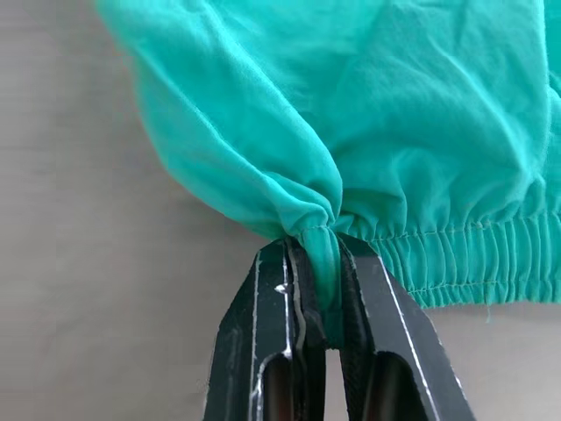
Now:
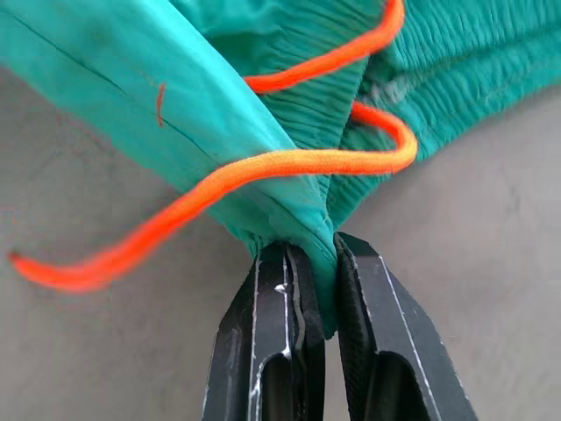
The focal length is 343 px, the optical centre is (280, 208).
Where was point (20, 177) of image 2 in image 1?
[8, 34]
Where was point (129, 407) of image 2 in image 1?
[31, 329]
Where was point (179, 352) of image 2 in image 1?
[116, 288]
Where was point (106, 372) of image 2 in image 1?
[20, 280]
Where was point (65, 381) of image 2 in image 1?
out of view
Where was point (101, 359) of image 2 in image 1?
[20, 263]
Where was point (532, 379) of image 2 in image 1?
out of view
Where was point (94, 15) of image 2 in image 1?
out of view
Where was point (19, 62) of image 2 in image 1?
out of view
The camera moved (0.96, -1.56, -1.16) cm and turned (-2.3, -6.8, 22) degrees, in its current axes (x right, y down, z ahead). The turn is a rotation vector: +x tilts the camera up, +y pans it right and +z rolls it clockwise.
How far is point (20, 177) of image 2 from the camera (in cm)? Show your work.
Match in image 1: (8, 34)
Lens distortion: small
With the camera's turn undone = (8, 34) rotated by (2.3, 6.8, -22) degrees = (22, 133)
Shift in y = 133 - 177 = -44 px
Pixels from centre = 133 - 208 = -75 px
Depth = (focal length · move down - pixels from centre · move ahead) / shift = (343 · (-1.56) - (-75) · (-1.16)) / (-44) = (-535.08 - 87) / (-44) = -622.08 / (-44) = 14.1 cm
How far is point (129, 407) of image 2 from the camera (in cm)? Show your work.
Match in image 1: (31, 329)
Lens distortion: small
With the camera's turn undone = (31, 329) rotated by (2.3, 6.8, -22) degrees = (145, 377)
Shift in y = 377 - 407 = -30 px
Pixels from centre = 377 - 208 = 169 px
Depth = (focal length · move down - pixels from centre · move ahead) / shift = (343 · (-1.56) - 169 · (-1.16)) / (-30) = (-535.08 - (-196.04)) / (-30) = -339.04 / (-30) = 11.3 cm
